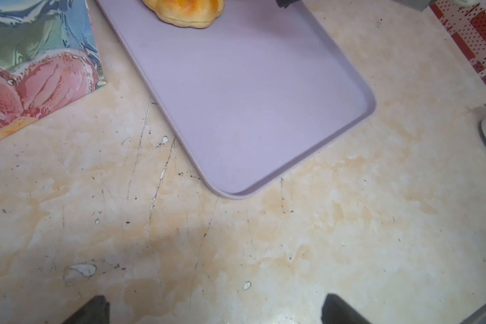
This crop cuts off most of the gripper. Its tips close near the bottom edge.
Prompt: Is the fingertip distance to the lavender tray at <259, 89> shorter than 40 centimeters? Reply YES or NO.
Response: YES

